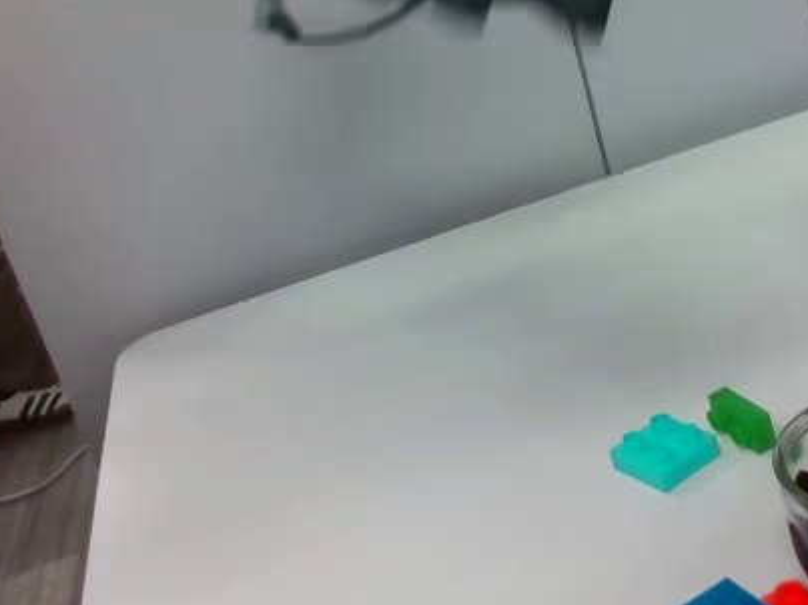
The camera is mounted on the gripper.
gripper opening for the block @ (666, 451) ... 3.6 cm
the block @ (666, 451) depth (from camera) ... 49.7 cm
